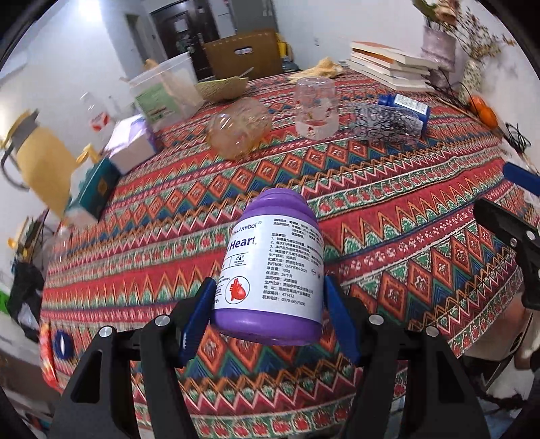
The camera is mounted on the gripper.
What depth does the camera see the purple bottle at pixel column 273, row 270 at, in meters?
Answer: 0.095 meters
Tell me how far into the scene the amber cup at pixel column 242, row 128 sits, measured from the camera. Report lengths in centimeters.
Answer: 26.2 centimeters
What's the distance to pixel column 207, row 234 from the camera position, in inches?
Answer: 9.5 inches
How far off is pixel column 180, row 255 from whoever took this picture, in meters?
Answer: 0.232 meters
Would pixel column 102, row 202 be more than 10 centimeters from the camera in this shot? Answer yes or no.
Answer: Yes
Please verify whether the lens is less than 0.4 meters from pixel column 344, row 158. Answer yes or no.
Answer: Yes
